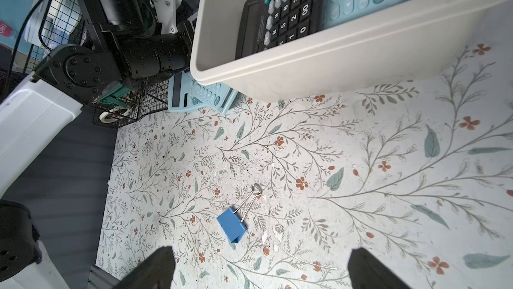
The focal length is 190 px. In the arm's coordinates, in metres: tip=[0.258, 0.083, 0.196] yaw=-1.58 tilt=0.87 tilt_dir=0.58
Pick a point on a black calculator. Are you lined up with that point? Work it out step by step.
Black calculator: at (281, 15)
Spot straight below the gripper: (344, 219)
Error right in the picture ≈ -0.035 m
Error up in the picture ≈ 0.233 m
Picture right, in the arm's axes = (cos(yaw), sin(yaw)) = (cos(-1.58), sin(-1.58)) = (-0.009, -1.000)
Picture up, in the arm's axes = (-sin(yaw), cos(yaw)) = (1.000, -0.009)
Move = error right × picture right + error up × picture up = -0.035 × (-0.009, -1.000) + 0.233 × (1.000, -0.009) = (0.233, 0.033) m
New position = tip + move = (0.258, 0.083) + (0.233, 0.033) = (0.491, 0.116) m
Distance to move = √(0.233² + 0.033²) = 0.235 m
Lined up (within 0.02 m)? 0.235 ≥ 0.02, so no
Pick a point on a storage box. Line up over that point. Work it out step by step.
Storage box: at (399, 43)
Spot straight below the gripper: (344, 219)
Error right in the picture ≈ 0.075 m
Error up in the picture ≈ 0.139 m
Picture right, in the arm's axes = (cos(yaw), sin(yaw)) = (cos(-1.58), sin(-1.58)) = (-0.009, -1.000)
Picture up, in the arm's axes = (-sin(yaw), cos(yaw)) = (1.000, -0.009)
Move = error right × picture right + error up × picture up = 0.075 × (-0.009, -1.000) + 0.139 × (1.000, -0.009) = (0.138, -0.076) m
New position = tip + move = (0.258, 0.083) + (0.138, -0.076) = (0.396, 0.007) m
Distance to move = √(0.138² + (-0.076)²) = 0.158 m
Lined up to begin with (within 0.02 m)? 0.158 ≥ 0.02, so no
